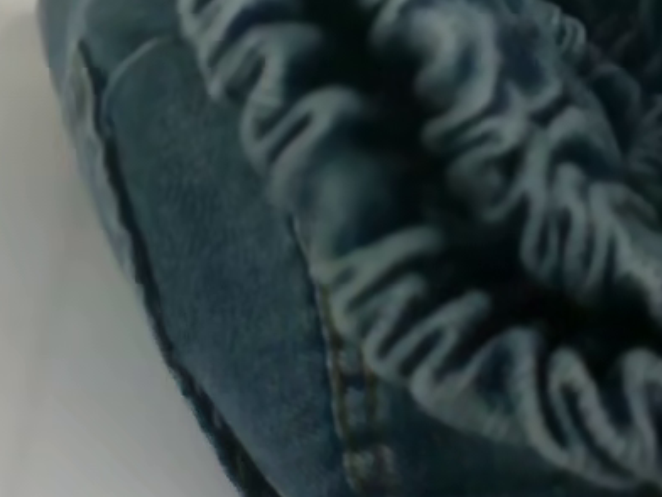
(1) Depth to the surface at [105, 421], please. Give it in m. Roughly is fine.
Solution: around 0.35 metres
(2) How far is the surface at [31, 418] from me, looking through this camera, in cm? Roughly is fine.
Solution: around 34 centimetres
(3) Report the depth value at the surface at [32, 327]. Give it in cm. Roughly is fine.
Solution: around 34 centimetres
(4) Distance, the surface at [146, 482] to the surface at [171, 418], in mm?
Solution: around 23 millimetres
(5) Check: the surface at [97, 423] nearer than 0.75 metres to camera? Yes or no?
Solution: yes
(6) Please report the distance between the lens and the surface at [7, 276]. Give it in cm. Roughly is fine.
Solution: around 33 centimetres
